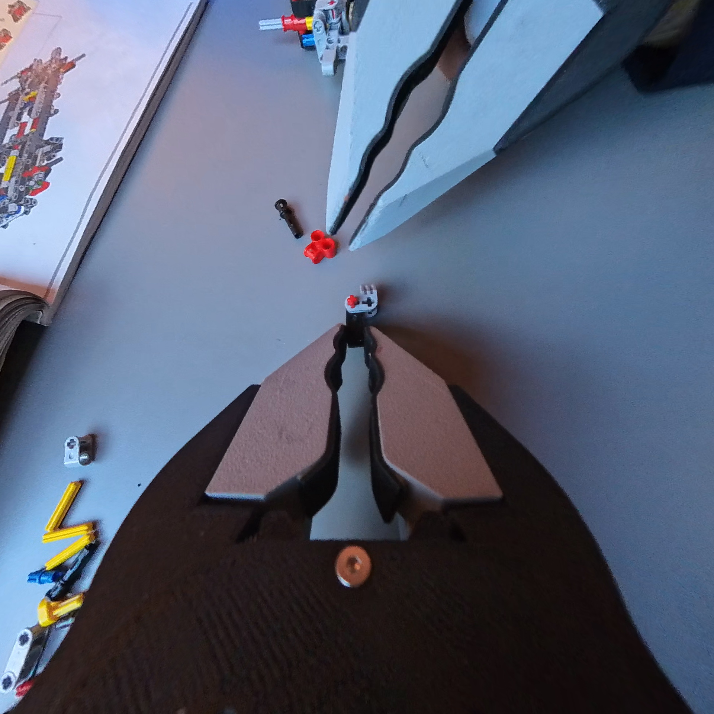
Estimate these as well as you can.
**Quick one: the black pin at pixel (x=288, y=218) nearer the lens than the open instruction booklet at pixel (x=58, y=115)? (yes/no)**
yes

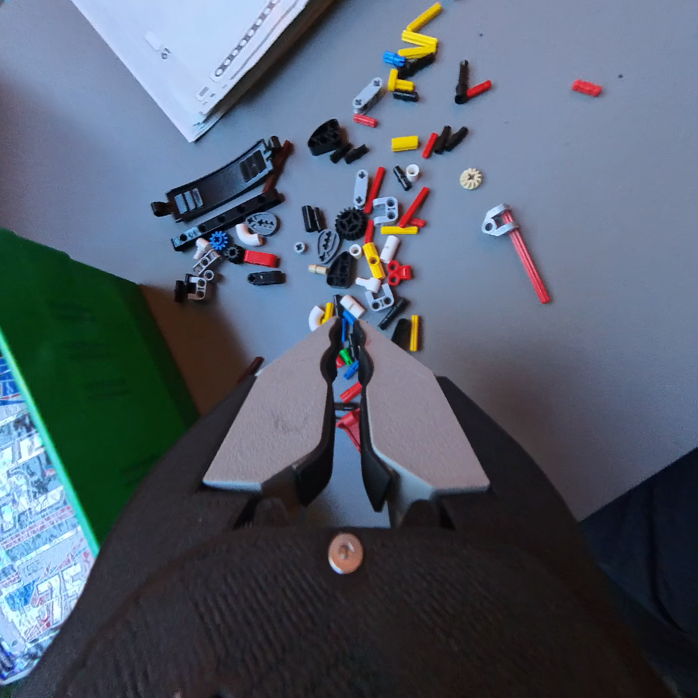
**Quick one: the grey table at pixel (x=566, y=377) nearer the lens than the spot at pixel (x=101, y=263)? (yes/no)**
yes

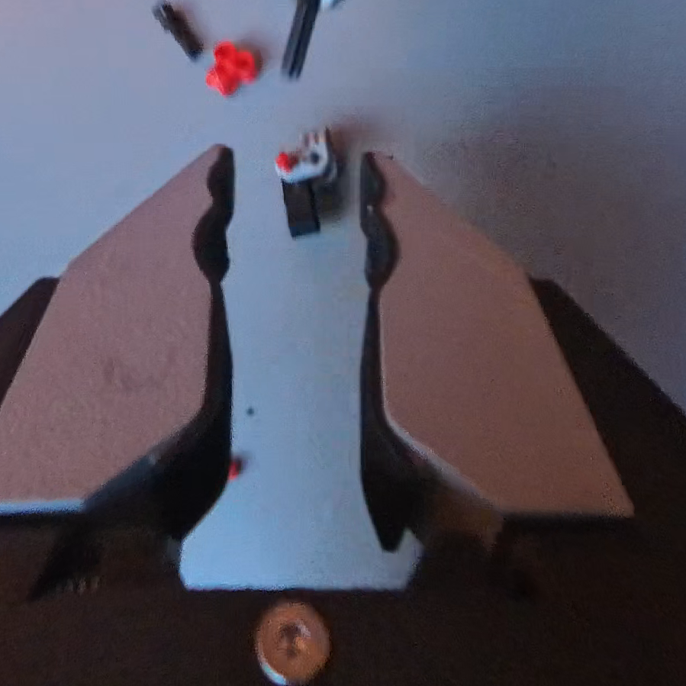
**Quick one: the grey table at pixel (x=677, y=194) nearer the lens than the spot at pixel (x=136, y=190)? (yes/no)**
yes

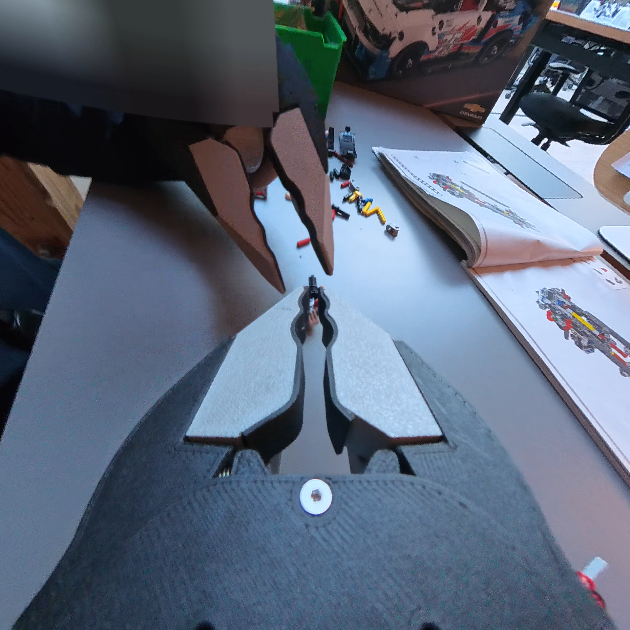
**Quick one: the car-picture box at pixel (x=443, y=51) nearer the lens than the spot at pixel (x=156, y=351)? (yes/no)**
no

